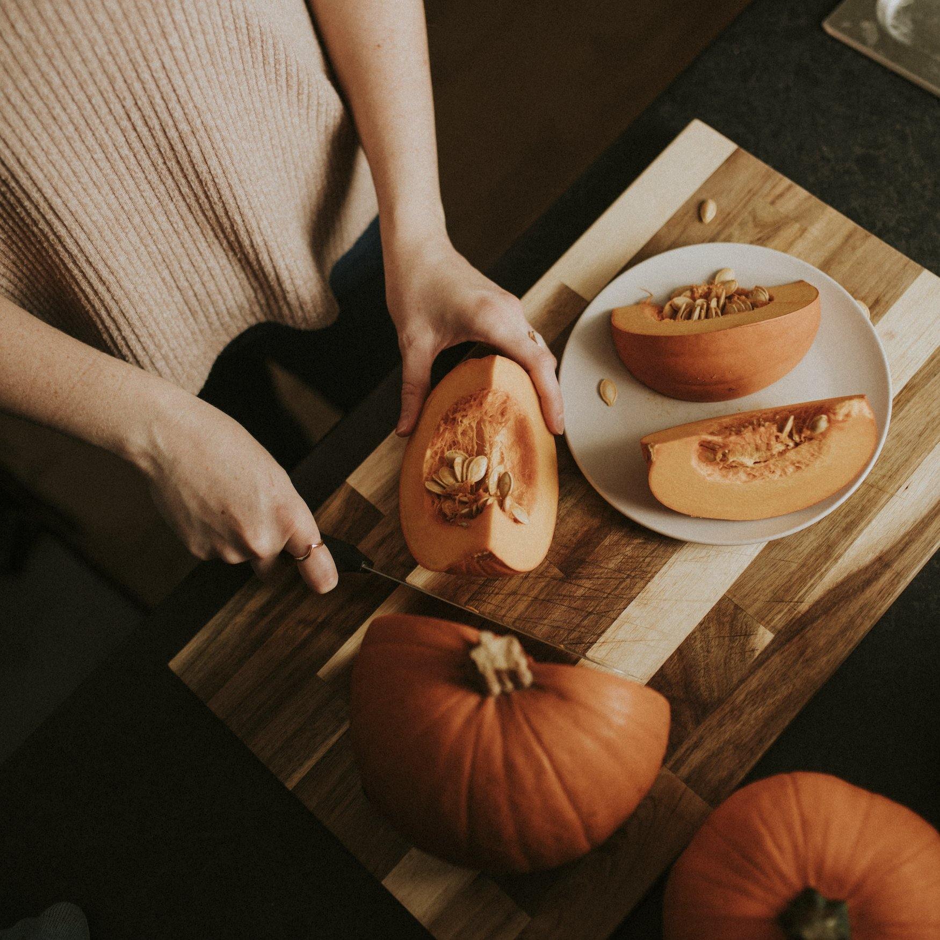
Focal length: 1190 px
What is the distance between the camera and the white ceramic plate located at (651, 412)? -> 865 millimetres.
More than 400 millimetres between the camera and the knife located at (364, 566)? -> Yes.
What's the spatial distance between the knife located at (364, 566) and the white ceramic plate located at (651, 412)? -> 234 millimetres.
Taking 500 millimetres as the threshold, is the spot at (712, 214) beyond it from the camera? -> Yes.
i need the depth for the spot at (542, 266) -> 944 millimetres.
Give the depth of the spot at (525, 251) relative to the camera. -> 951 millimetres.
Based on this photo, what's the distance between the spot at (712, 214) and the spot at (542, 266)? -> 136 millimetres.
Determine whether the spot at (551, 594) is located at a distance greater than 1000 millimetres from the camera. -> No.
